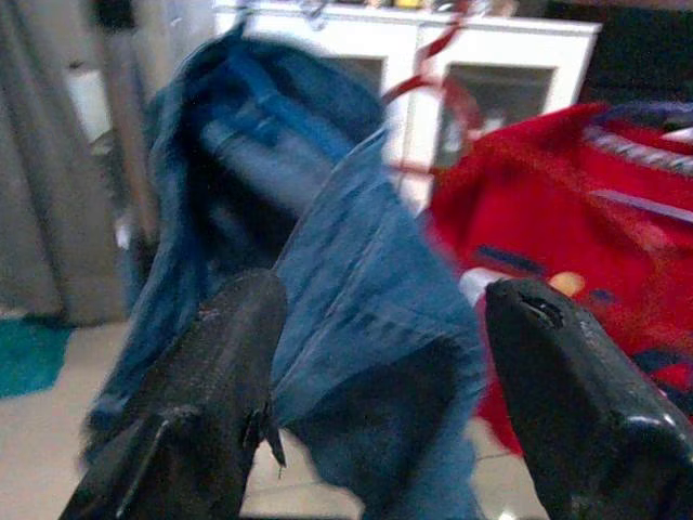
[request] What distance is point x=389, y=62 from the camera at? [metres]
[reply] I'd estimate 0.812 metres.
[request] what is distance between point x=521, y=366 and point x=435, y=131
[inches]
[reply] Best guess: 34.2 inches.
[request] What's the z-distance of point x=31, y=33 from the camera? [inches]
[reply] Close to 33.6 inches.
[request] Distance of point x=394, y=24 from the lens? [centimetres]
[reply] About 78.6 centimetres from the camera.
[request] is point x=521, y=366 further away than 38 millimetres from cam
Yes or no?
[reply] Yes
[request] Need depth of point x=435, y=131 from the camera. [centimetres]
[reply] Approximately 89.3 centimetres.
